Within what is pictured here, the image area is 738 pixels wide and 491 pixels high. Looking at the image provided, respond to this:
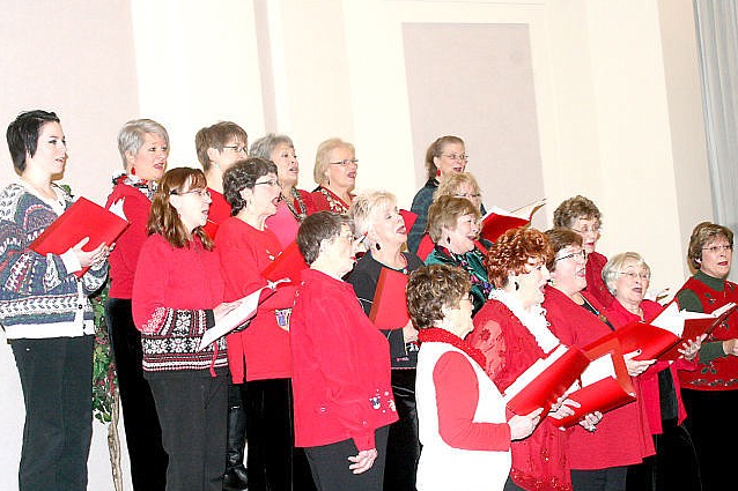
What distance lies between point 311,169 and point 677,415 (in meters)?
2.71

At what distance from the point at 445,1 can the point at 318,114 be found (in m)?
1.73

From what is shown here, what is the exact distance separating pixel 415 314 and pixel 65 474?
1.41m

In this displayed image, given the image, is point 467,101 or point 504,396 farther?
point 467,101

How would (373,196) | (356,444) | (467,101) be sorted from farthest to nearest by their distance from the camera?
(467,101) > (373,196) > (356,444)

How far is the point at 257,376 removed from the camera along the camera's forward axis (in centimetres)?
372

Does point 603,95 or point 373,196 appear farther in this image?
point 603,95

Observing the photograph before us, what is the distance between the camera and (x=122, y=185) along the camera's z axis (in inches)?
159

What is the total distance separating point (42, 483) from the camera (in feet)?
11.6

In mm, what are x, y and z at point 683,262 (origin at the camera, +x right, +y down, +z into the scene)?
(2362, 130, 7659)

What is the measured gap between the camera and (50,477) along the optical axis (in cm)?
355

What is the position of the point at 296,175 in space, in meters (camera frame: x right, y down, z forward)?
(-0.32, -0.31, 4.45)

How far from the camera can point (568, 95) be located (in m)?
8.02

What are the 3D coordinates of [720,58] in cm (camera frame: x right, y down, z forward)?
(305, -163, 888)

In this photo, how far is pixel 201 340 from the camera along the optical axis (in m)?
3.48

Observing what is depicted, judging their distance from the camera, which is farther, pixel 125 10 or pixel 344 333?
pixel 125 10

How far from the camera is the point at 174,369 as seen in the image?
3488mm

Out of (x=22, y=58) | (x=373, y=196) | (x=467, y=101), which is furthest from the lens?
(x=467, y=101)

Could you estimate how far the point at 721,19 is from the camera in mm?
8928

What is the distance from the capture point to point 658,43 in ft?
25.7

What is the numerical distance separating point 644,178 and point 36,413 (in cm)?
558

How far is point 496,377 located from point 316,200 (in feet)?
5.11

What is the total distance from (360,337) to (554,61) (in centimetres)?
520
